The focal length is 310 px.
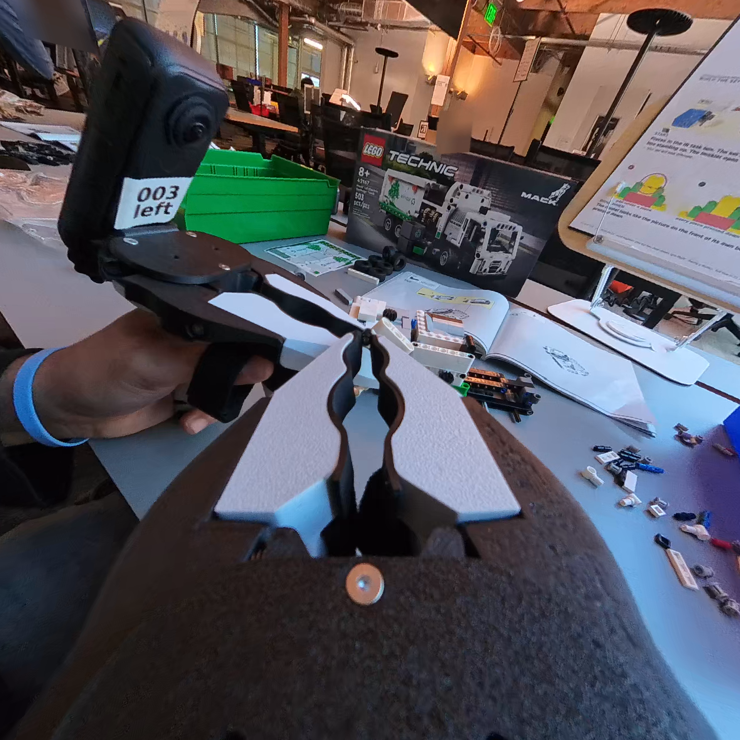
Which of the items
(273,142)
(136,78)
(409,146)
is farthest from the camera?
(273,142)

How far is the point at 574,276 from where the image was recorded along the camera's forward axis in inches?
50.89

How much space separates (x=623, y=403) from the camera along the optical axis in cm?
36.4

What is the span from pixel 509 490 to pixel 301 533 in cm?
4.7

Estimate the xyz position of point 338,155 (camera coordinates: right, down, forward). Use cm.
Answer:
(-16.8, -116.2, 167.9)

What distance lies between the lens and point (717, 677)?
0.171 meters

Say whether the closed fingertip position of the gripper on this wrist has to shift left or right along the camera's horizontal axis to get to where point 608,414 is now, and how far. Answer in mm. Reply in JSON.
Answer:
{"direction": "right", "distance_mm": 263}

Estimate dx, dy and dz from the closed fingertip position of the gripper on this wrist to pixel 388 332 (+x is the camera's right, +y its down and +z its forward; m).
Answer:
(0.013, -0.008, 0.043)

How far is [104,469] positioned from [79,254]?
0.131 meters

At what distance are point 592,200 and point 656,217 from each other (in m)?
0.084

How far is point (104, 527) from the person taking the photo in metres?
0.290

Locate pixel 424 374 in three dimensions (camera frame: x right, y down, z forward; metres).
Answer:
(0.019, 0.002, 0.105)

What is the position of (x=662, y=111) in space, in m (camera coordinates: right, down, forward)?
(0.410, -0.362, 0.435)

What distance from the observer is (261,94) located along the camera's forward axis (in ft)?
15.203

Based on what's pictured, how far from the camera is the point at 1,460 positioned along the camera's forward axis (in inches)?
6.83

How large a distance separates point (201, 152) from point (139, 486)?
0.192 m

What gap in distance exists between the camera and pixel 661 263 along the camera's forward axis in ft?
1.302

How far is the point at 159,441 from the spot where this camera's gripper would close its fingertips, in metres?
0.172

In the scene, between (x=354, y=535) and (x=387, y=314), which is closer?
(x=354, y=535)

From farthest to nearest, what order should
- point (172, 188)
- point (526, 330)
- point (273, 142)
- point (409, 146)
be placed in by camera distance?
point (273, 142)
point (409, 146)
point (526, 330)
point (172, 188)

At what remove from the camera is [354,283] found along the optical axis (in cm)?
48.6

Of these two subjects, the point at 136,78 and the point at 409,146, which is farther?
the point at 409,146

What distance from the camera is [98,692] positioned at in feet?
0.129

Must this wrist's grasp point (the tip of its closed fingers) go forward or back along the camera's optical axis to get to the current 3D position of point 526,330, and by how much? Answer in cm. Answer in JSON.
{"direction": "forward", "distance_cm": 28.5}

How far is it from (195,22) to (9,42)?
4.556 ft

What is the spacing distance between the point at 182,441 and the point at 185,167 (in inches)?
6.69

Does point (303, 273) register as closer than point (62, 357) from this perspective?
No
